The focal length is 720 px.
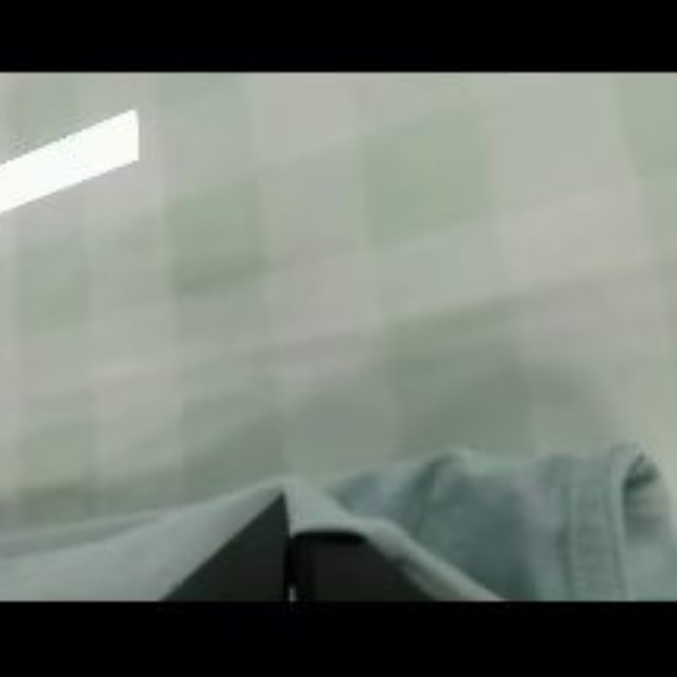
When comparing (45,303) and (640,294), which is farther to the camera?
(45,303)

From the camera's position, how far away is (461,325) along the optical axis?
224mm

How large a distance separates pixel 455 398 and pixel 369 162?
8.5 centimetres

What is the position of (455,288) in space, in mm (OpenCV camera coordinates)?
(36, -15, 227)

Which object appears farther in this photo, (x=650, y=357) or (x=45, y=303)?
(x=45, y=303)

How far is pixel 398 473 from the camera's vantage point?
0.216 m

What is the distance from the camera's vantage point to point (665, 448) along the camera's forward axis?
0.197 m

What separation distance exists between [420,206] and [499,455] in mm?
82

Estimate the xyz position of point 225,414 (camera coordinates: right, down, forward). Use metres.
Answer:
(-0.040, 0.026, 0.250)

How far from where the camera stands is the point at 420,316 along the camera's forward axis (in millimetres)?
229

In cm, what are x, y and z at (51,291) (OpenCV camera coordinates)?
(-11.7, -1.9, 29.0)

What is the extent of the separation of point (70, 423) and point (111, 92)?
0.136 meters

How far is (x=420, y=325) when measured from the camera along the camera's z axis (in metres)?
0.229

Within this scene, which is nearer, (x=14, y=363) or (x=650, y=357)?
(x=650, y=357)

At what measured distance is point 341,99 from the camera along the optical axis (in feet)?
0.834

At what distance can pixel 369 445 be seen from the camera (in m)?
0.228

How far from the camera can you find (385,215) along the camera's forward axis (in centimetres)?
24.0

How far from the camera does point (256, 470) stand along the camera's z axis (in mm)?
241

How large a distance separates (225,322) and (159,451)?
53 mm

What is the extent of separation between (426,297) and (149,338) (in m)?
0.106

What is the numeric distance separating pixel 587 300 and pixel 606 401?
29 mm
